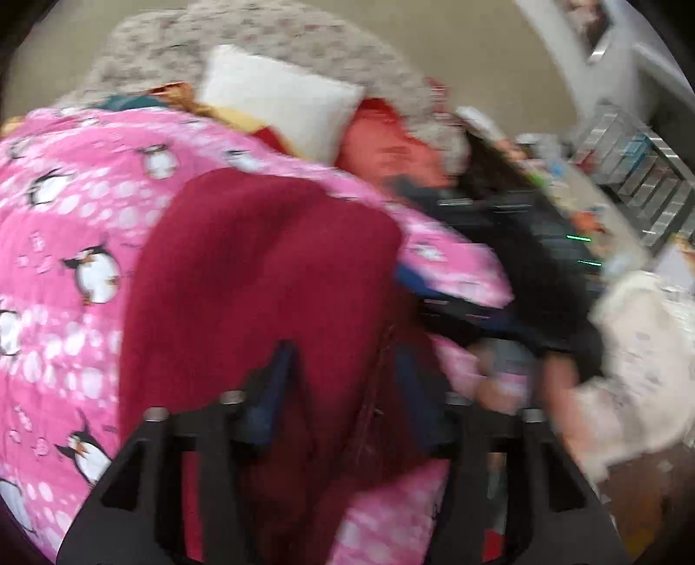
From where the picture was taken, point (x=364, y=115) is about 68 centimeters away.
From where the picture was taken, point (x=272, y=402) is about 8 centimeters away.
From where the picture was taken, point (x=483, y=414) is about 7 centimeters away.
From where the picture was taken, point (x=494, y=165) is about 97 centimeters away.
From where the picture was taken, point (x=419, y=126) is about 80 centimeters away.
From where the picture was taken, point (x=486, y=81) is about 94 centimeters away.
